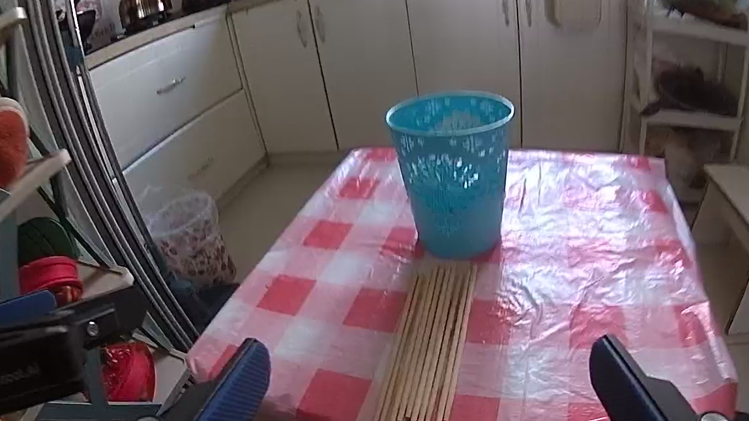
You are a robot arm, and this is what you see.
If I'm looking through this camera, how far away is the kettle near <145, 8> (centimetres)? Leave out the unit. 106.3
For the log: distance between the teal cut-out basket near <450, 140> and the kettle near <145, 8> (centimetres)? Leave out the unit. 152.3
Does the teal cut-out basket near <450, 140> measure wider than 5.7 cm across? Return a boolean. True
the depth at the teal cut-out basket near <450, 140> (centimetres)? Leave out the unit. 35.2
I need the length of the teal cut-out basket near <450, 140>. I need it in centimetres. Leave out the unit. 19.0
